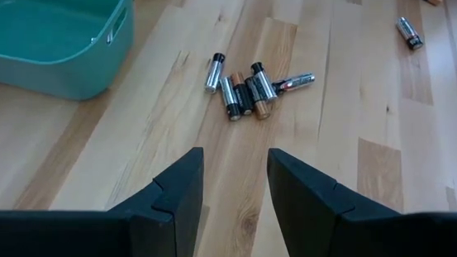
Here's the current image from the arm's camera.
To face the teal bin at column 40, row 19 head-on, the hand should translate 22.0 centimetres to the left and 5.6 centimetres up.
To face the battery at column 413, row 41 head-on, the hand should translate 25.4 centimetres to the right and 2.8 centimetres up.
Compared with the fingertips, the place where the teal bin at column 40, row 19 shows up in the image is higher.
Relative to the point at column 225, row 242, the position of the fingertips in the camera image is higher.
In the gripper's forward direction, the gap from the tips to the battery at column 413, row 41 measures 26.8 centimetres.
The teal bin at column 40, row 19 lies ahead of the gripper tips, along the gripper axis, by 24.5 centimetres.
